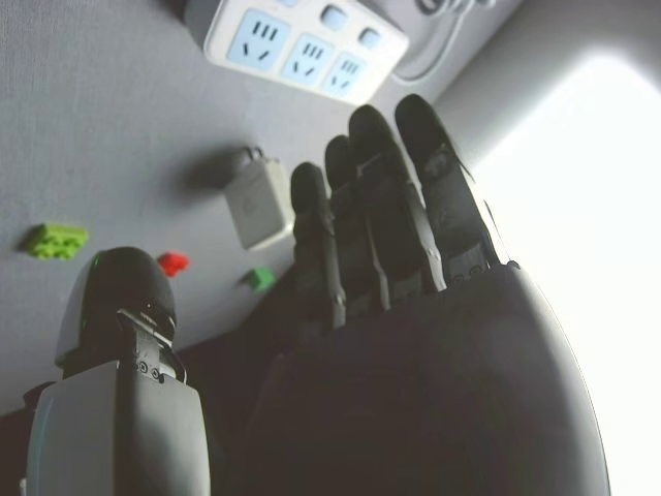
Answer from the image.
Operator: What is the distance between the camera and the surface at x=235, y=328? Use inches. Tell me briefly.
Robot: In this image, the depth of the surface at x=235, y=328 is roughly 30.1 inches.
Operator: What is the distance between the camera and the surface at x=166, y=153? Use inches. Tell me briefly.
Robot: In this image, the depth of the surface at x=166, y=153 is roughly 10.4 inches.
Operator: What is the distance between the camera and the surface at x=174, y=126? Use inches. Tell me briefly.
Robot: In this image, the depth of the surface at x=174, y=126 is roughly 9.8 inches.
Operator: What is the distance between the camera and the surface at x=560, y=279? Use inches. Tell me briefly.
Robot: In this image, the depth of the surface at x=560, y=279 is roughly 19.1 inches.
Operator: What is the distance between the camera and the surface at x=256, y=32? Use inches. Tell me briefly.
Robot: In this image, the depth of the surface at x=256, y=32 is roughly 7.6 inches.
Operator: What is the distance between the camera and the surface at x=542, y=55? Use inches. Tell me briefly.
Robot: In this image, the depth of the surface at x=542, y=55 is roughly 15.7 inches.
